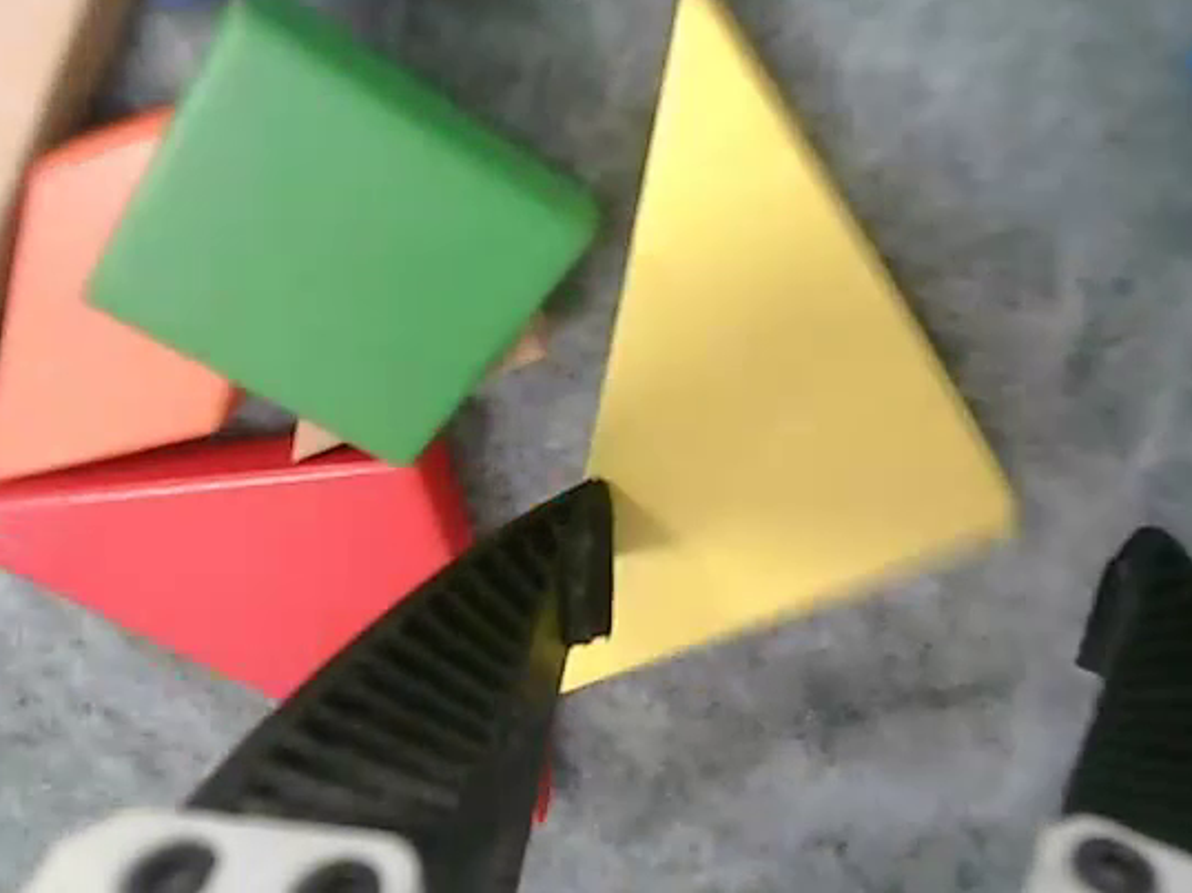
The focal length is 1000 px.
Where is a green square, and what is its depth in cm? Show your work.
Position in the image: (333, 238)
Edges: (165, 137), (519, 333)
Span in pixels = √((519 − 165)² + (333 − 137)²) = 405 px
Actual span ≈ 3.8 cm
Distance = focal length × actual span ÷ span in pixels = 1000 × 3.8 ÷ 405 = 9.4 cm
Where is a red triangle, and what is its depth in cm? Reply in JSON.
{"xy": [235, 555], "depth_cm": 12.8}
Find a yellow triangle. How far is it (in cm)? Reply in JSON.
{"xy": [792, 455], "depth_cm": 12.1}
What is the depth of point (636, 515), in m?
0.128
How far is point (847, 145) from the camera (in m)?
0.107
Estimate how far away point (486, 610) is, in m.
0.100
